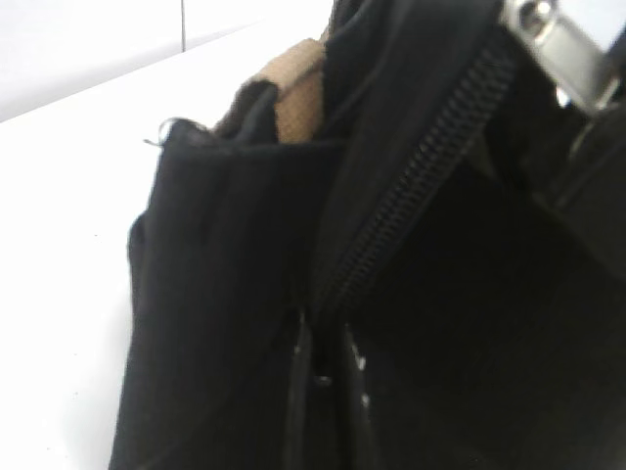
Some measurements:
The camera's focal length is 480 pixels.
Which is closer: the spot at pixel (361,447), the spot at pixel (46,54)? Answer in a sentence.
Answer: From the camera's viewpoint, the closer of the spot at pixel (361,447) and the spot at pixel (46,54) is the spot at pixel (361,447).
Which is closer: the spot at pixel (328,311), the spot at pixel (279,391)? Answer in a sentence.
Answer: From the camera's viewpoint, the closer of the spot at pixel (328,311) and the spot at pixel (279,391) is the spot at pixel (279,391).
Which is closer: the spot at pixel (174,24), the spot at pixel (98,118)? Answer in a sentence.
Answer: From the camera's viewpoint, the closer of the spot at pixel (174,24) and the spot at pixel (98,118) is the spot at pixel (98,118).
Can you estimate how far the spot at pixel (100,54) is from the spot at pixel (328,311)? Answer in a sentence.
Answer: Going straight from the spot at pixel (328,311) to the spot at pixel (100,54) covers 45.3 cm.
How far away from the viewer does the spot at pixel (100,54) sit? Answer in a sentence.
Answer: The camera is separated from the spot at pixel (100,54) by 46.3 cm.
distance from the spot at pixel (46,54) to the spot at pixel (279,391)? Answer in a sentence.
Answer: Taking depth into account, the spot at pixel (46,54) and the spot at pixel (279,391) are 44.2 cm apart.
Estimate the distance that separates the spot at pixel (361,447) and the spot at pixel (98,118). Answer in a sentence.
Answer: The segment joining the spot at pixel (361,447) and the spot at pixel (98,118) has a length of 37.0 cm.
